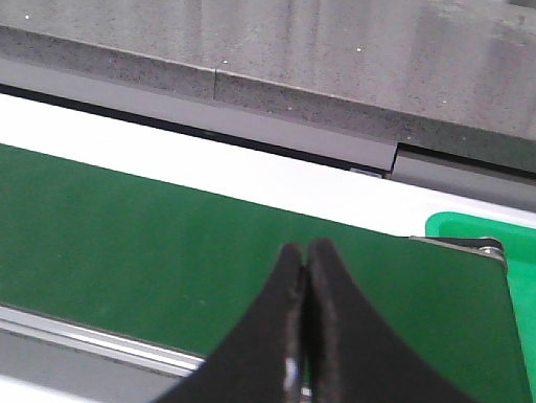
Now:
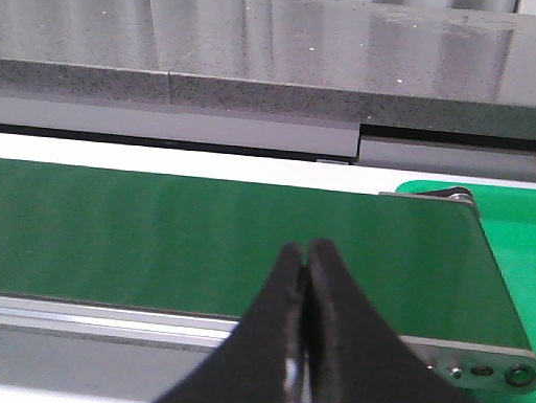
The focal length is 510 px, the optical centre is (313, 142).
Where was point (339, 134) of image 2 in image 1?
[376, 146]
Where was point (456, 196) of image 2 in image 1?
[486, 249]
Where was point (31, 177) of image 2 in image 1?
[81, 182]
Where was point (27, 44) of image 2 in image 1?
[80, 20]
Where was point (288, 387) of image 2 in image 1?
on the gripper
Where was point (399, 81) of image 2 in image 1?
[444, 101]
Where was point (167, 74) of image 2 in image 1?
[214, 72]
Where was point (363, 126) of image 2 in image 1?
[401, 144]
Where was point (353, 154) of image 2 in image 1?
[388, 167]
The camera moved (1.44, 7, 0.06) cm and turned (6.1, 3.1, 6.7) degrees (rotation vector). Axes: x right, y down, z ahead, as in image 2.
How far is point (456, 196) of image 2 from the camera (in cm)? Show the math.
Same point in image 1: (486, 249)
Lens distortion: small
Without the rotation = (486, 249) rotated by (-6.1, -3.1, -6.7) degrees = (474, 285)
Parallax in y = 285 − 196 = 89 px
Pixels from centre = 285 − 142 = 143 px
Depth = (focal length × move down − pixels from centre × move ahead) / parallax = (510 × 7 − 143 × 0.06) / 89 = (3570 − 8.58) / 89 = 3561.42 / 89 = 40.0 cm
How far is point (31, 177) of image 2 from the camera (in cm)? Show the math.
Same point in image 1: (81, 182)
Lens distortion: small
Without the rotation = (81, 182) rotated by (-6.1, -3.1, -6.7) degrees = (52, 269)
Parallax in y = 269 − 177 = 92 px
Pixels from centre = 269 − 142 = 127 px
Depth = (focal length × move down − pixels from centre × move ahead) / parallax = (510 × 7 − 127 × 0.06) / 92 = (3570 − 7.62) / 92 = 3562.38 / 92 = 38.7 cm
